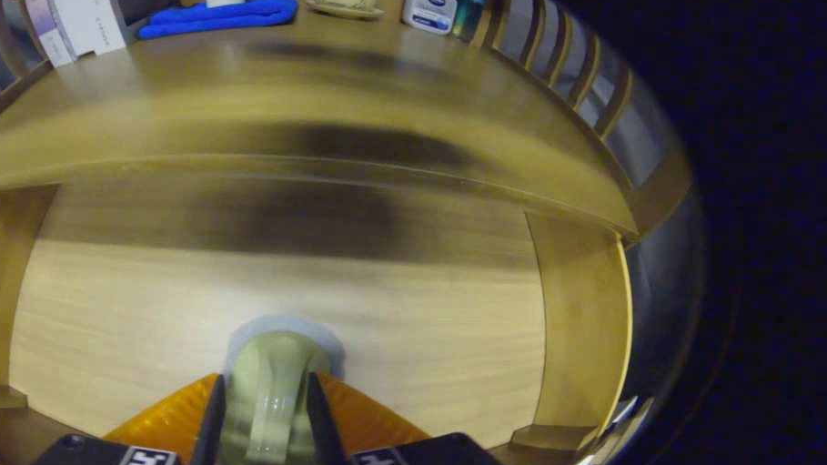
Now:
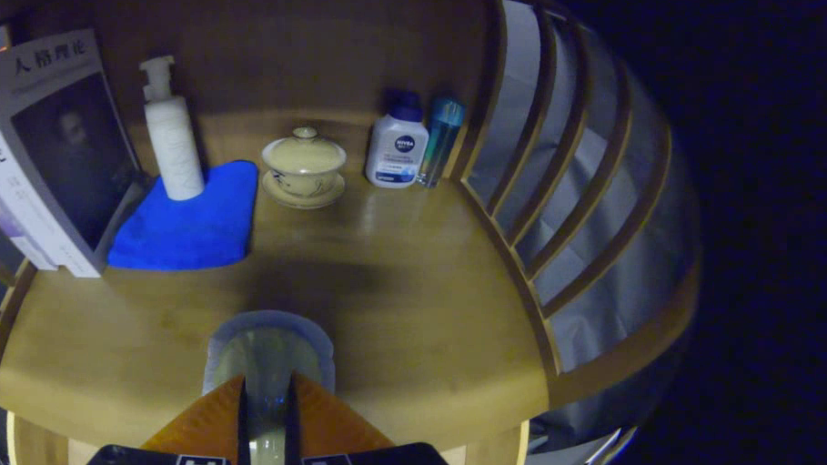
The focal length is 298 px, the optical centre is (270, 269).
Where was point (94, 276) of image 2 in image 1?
[119, 47]
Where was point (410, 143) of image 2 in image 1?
[441, 1]
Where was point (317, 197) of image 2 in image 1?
[359, 10]
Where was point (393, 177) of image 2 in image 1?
[429, 22]
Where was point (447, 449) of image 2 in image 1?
[558, 216]
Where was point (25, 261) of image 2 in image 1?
[43, 61]
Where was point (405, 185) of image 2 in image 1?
[440, 31]
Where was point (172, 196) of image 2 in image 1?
[212, 8]
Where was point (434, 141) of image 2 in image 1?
[462, 13]
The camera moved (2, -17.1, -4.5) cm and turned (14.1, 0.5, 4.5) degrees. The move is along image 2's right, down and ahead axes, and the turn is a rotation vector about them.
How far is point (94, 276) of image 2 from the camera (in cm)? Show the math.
Match in image 1: (119, 47)
Lens distortion: too large to triangulate
Depth by eye: about 25.9 cm
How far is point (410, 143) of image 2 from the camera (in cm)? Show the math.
Match in image 1: (441, 1)
Lens distortion: too large to triangulate
Depth by eye: about 26.0 cm
